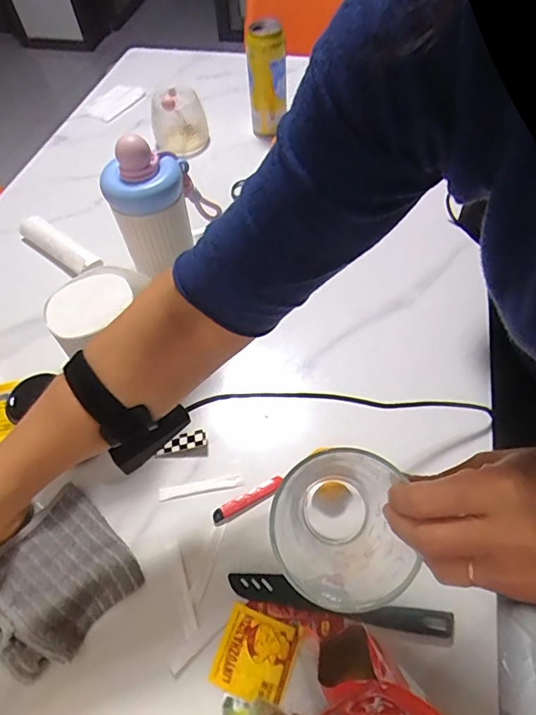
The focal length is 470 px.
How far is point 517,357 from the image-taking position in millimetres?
777

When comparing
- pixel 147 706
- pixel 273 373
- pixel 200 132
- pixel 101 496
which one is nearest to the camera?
pixel 147 706

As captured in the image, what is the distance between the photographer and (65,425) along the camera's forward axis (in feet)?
1.04

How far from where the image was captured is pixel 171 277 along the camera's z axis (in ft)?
1.05

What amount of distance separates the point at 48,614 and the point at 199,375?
0.26m

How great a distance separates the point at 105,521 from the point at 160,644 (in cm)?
12.5

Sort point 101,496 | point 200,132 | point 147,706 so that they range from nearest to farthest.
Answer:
1. point 147,706
2. point 101,496
3. point 200,132

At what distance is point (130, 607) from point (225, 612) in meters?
0.09

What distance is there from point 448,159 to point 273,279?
112 millimetres

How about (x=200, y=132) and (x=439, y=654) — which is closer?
(x=439, y=654)

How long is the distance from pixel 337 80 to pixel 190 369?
0.680ft

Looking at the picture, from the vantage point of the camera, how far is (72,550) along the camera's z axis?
1.503ft

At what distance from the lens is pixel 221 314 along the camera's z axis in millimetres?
309

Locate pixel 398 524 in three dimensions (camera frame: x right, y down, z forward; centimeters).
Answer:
(7.2, 9.2, 26.0)

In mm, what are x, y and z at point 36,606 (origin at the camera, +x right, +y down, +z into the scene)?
(-208, 224, 424)

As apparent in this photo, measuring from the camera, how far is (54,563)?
0.45m

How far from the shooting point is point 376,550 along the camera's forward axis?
1.046 ft

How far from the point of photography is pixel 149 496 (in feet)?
1.61

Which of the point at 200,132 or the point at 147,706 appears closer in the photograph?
the point at 147,706

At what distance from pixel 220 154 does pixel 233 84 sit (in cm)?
20.7

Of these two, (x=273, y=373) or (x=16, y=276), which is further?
(x=16, y=276)

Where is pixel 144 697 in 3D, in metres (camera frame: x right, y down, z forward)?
(-0.102, 0.283, 0.392)

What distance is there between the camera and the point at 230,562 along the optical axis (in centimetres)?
45.2
